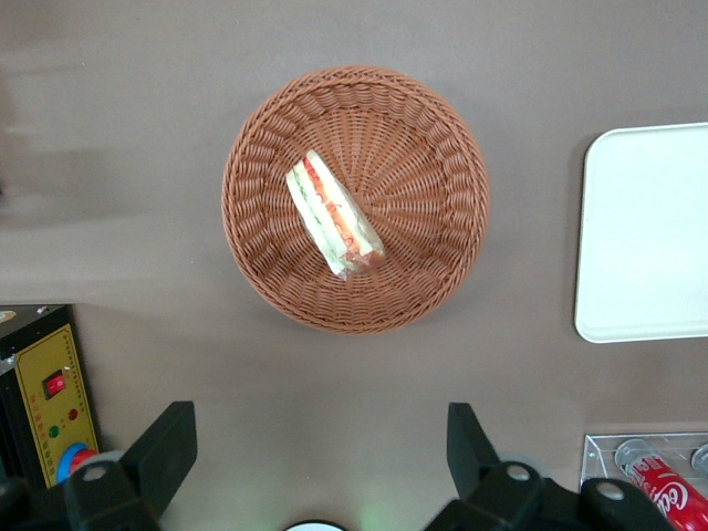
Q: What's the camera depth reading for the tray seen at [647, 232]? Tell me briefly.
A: Looks like 20 inches.
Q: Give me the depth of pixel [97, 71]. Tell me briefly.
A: Estimated at 19 inches.
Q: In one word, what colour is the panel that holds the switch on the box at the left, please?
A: Yellow
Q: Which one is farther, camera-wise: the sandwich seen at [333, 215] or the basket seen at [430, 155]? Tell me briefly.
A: Probably the basket.
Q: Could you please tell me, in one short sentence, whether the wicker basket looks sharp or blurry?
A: The wicker basket looks sharp and in focus.
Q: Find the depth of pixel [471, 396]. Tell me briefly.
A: Roughly 23 inches from the viewpoint.
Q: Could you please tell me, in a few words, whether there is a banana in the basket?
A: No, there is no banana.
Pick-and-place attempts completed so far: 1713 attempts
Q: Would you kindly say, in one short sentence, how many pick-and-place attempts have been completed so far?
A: So far, 1713 attempts have been completed.
